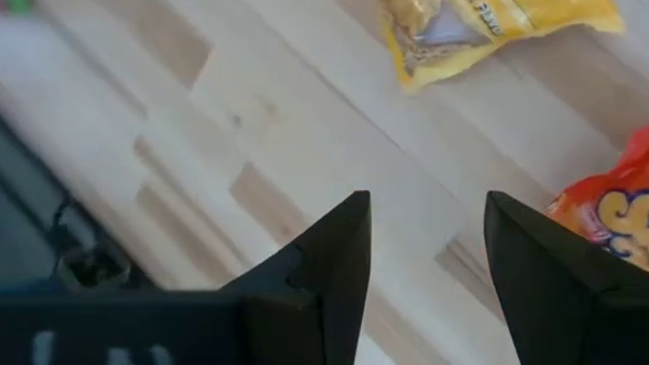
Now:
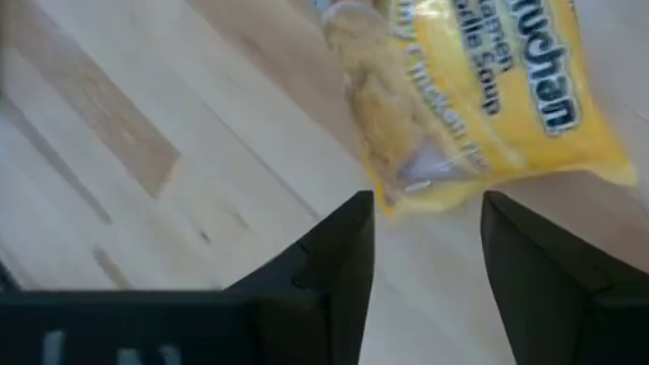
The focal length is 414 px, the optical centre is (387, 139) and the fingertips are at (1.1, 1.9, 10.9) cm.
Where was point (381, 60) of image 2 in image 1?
out of view
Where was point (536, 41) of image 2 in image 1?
out of view
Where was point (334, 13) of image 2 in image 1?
out of view
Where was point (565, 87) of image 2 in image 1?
out of view
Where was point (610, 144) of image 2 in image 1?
out of view
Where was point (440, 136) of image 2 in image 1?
[456, 2]
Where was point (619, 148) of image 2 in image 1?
[609, 1]
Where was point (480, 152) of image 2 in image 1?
[490, 13]
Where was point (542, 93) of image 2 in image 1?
out of view
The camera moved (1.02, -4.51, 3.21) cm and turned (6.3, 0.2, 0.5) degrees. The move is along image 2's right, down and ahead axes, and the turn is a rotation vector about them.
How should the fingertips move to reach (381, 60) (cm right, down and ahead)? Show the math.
In image 1: out of view, so can't triangulate
Depth ≈ 18.8 cm
Right of the camera = (x - centre x) · depth / focal length = (381 - 387) · 18.8 / 414 = -0.3 cm
Down from the camera = (y - centre y) · depth / focal length = (60 - 139) · 18.8 / 414 = -3.6 cm
From the fingertips = (right, down, depth) - fingertips = (-0.3, -3.6, 18.8) - (1.1, 1.9, 10.9) = (-1.4, -5.5, 7.9) cm
Between the fingers? no
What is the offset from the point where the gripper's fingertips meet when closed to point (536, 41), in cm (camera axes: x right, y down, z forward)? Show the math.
In image 1: out of view, so can't triangulate
Depth ≈ 16.3 cm
Right of the camera = (x - centre x) · depth / focal length = (536 - 387) · 16.3 / 414 = 5.9 cm
Down from the camera = (y - centre y) · depth / focal length = (41 - 139) · 16.3 / 414 = -3.9 cm
From the fingertips = (right, down, depth) - fingertips = (5.9, -3.9, 16.3) - (1.1, 1.9, 10.9) = (4.8, -5.8, 5.4) cm
Between the fingers? no
